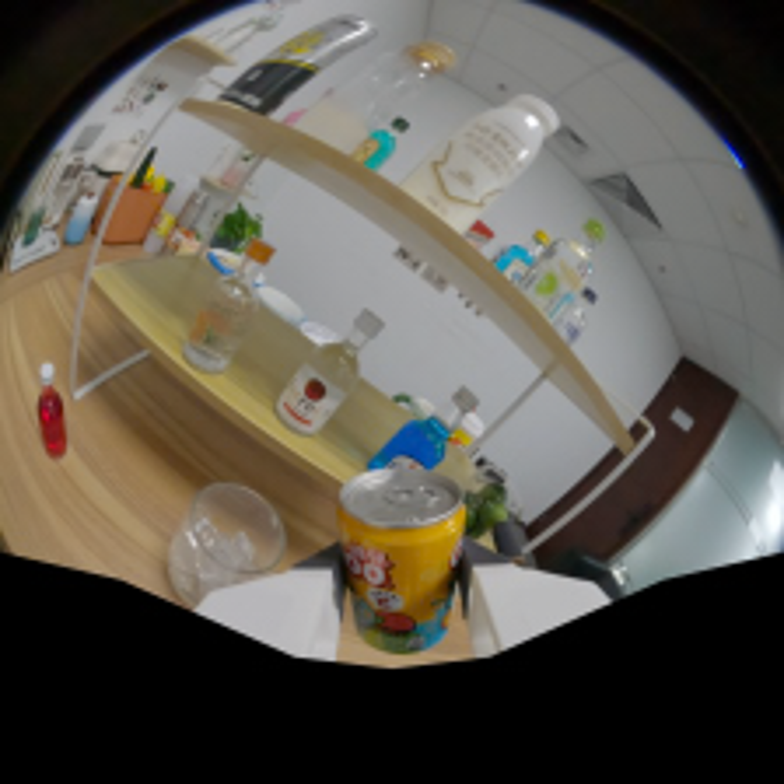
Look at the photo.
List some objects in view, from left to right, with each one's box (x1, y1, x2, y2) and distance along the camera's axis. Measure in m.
- clear drinking glass: [168, 483, 287, 609], 0.197 m
- clear glass bottle: [182, 238, 276, 374], 0.171 m
- green potted plant: [210, 203, 262, 252], 1.081 m
- clear glass bottle: [276, 312, 385, 434], 0.194 m
- blue bottle: [368, 388, 480, 469], 0.217 m
- white bottle: [399, 94, 560, 234], 0.139 m
- clear glass bottle: [546, 217, 606, 318], 0.160 m

